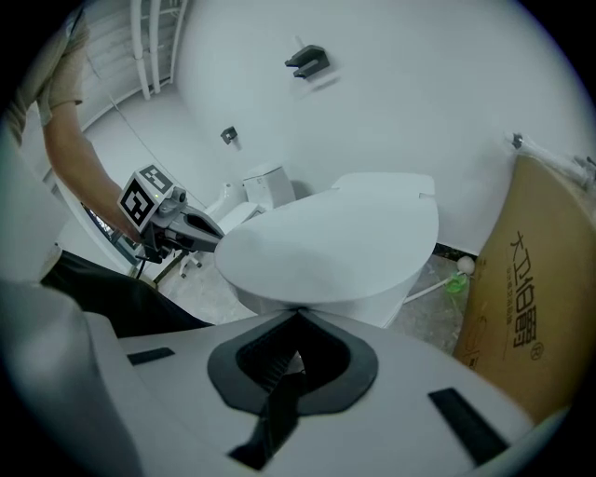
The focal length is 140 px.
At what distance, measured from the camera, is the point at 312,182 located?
99.4 centimetres

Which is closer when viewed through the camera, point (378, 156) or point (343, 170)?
point (378, 156)

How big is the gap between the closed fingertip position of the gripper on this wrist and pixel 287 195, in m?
0.92

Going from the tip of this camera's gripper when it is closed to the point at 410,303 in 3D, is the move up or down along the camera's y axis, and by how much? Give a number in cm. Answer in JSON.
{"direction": "down", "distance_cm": 24.9}

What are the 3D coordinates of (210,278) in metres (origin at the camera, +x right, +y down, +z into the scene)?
(-0.886, 0.379, 1.281)

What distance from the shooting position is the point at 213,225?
246mm

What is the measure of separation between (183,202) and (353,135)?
74.4 cm

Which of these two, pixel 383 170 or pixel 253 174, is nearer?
pixel 383 170

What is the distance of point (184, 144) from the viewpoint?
1.55 metres

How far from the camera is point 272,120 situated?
0.80 meters

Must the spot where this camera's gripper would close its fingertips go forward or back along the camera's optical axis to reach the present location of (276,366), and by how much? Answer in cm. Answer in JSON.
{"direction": "back", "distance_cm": 3.3}

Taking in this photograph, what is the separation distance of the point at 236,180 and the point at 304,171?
4.726 ft

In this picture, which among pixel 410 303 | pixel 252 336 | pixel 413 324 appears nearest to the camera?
pixel 252 336

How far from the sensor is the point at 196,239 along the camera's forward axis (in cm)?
19.9

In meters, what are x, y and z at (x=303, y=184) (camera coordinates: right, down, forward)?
(0.041, -0.448, 1.085)

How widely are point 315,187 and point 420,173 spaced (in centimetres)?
69.0

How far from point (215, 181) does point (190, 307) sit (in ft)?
6.29

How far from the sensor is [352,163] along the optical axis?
68.6cm

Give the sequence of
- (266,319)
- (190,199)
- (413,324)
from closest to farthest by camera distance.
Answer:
(266,319), (413,324), (190,199)

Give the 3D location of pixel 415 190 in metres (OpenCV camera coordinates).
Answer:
(0.388, -0.166, 0.371)

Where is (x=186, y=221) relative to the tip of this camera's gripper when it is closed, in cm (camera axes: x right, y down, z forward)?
(-18.4, -8.7, 9.8)

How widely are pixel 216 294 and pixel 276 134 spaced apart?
1365 mm

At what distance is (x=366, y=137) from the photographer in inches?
21.09

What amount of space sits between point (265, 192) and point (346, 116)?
0.63 meters

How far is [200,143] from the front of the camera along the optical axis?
1687mm

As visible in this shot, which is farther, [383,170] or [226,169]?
[226,169]

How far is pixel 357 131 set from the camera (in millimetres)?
545
